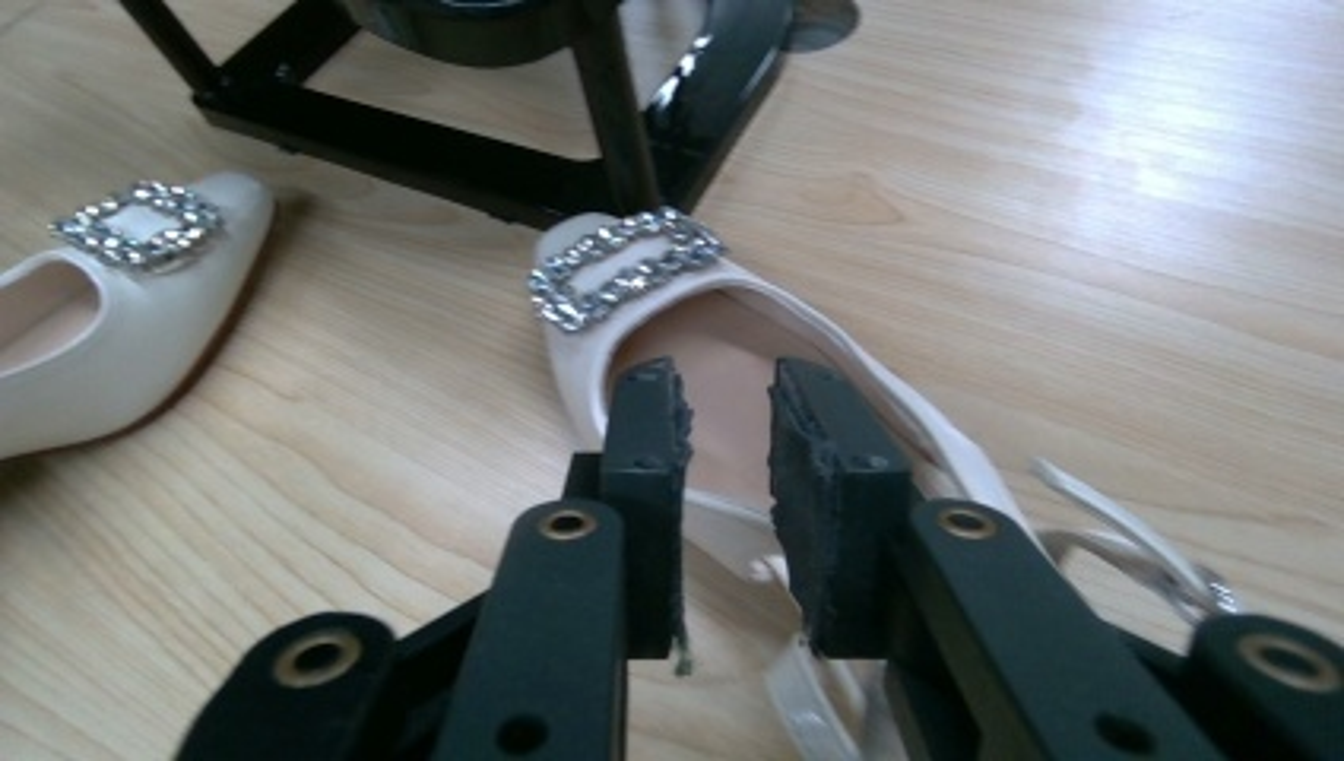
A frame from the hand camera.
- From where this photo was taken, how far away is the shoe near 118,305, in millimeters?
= 229
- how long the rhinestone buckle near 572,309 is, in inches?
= 2.2
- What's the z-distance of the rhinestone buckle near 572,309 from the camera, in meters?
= 0.198
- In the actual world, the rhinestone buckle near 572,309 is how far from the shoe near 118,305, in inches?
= 6.3
